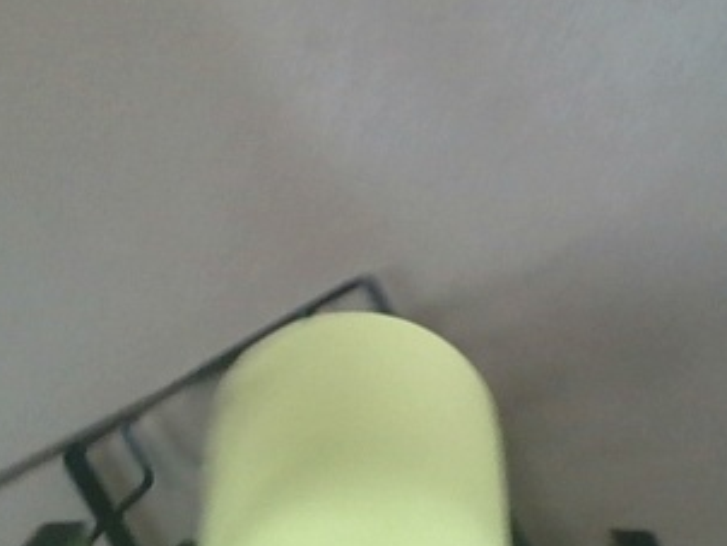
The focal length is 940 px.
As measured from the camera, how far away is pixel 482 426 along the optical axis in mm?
211

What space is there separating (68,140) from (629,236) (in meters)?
0.21

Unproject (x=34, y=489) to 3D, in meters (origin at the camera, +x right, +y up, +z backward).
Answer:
(-0.124, -0.082, -0.366)

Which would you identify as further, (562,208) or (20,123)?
(20,123)

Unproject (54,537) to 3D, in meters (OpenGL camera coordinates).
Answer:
(-0.046, -0.040, -0.145)

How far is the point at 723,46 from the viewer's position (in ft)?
0.97

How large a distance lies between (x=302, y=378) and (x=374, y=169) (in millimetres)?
129

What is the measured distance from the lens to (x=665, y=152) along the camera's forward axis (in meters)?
0.30

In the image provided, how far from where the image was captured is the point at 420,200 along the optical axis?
0.32 meters

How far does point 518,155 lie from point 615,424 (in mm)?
98

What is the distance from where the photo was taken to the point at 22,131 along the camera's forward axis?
1.159ft

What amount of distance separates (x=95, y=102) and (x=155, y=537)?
0.16 meters

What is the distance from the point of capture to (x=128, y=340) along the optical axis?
0.35m

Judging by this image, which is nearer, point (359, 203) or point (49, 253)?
point (359, 203)

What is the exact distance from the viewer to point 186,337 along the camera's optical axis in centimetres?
34.7

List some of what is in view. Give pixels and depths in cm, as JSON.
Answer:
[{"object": "yellow cup", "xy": [352, 537], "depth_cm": 17.0}]

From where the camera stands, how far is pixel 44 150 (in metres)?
0.35

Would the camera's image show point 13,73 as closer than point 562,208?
No
